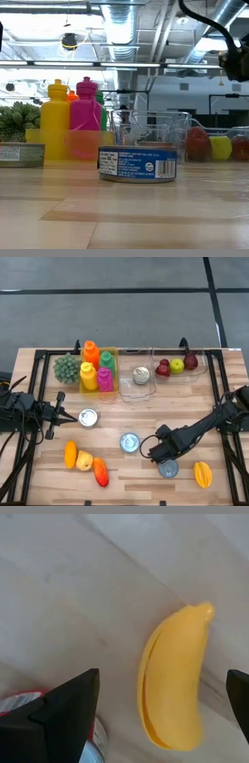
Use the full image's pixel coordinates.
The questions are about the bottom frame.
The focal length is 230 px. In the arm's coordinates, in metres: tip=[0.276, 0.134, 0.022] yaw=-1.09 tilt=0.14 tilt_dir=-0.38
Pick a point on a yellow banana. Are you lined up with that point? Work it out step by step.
Yellow banana: pixel (173, 680)
Where the gripper would land: (159, 665)
Offset right in the picture ~ 0.008 m
Offset up in the picture ~ -0.008 m
Picture right, in the arm's axes = (cos(yaw), sin(yaw)) = (cos(-1.09), sin(-1.09)) = (0.462, -0.887)
Picture up, in the arm's axes = (-sin(yaw), cos(yaw)) = (0.887, 0.462)
Move = offset right * picture right + offset up * picture up = 0.008 * (0.462, -0.887) + (-0.008) * (0.887, 0.462) = (-0.003, -0.011) m
Goal = tip + move = (0.276, 0.134) + (-0.003, -0.011) = (0.273, 0.123) m
Distance to move = sqrt((-0.003)**2 + (-0.011)**2) = 0.011 m
Lined up (within 0.02 m)? 0.011 < 0.02, so yes
